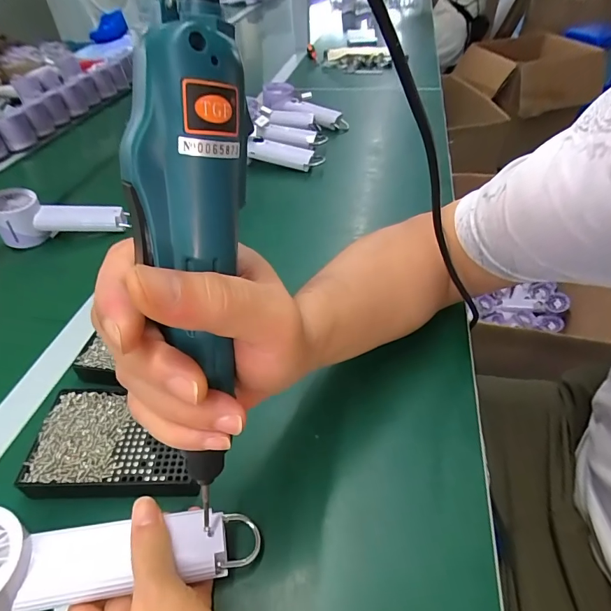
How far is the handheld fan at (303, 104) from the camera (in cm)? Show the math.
Endpoints: (262, 92), (348, 124)
True span ~ 18.6 cm
Span in the image = sqrt((348 - 262)**2 + (124 - 92)**2) = 92 px
Focal length ~ 390 px
Depth = focal length * true span / span in the image = 390 * 18.6 / 92 = 78.8 cm
